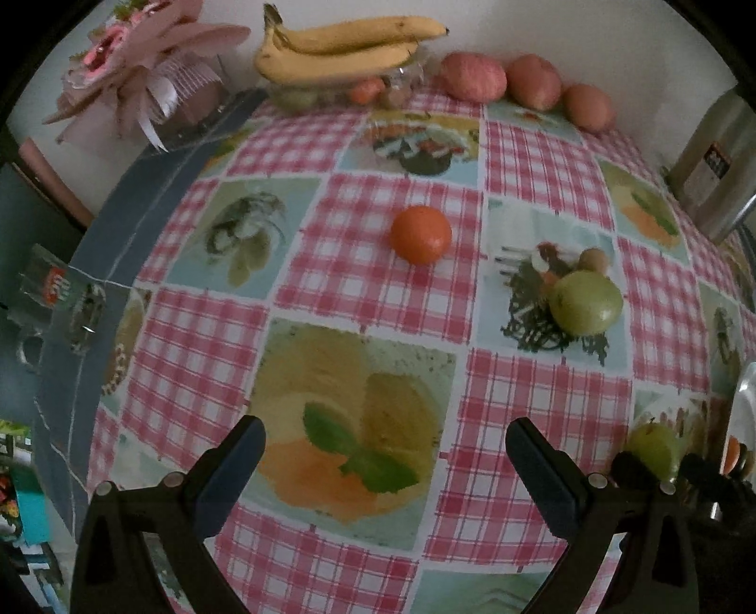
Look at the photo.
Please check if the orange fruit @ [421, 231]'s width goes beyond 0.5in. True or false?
true

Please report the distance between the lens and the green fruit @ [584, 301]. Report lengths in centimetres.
~12.7cm

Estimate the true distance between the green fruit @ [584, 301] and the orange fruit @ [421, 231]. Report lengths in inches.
~3.9in

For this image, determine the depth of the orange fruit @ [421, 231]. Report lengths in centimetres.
~15.2cm

